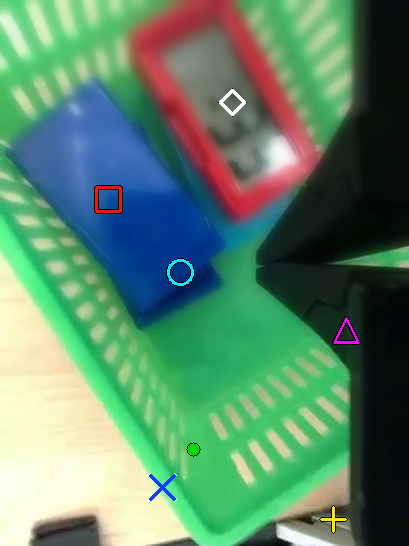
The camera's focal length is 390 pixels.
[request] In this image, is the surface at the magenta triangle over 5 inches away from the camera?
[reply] No.
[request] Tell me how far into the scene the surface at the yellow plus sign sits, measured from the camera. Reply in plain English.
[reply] Estimated at 6.4 inches.
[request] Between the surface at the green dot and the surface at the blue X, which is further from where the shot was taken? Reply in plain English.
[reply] It would be the surface at the green dot.
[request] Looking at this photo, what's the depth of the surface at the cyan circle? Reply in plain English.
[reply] That's 4.7 inches.
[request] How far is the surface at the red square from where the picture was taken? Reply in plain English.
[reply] It's about 4.5 inches away.
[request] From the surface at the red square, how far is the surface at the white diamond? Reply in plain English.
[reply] approx 1.8 inches
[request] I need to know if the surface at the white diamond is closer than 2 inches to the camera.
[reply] No.
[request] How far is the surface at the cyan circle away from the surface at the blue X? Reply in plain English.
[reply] Looks like 2.4 inches.
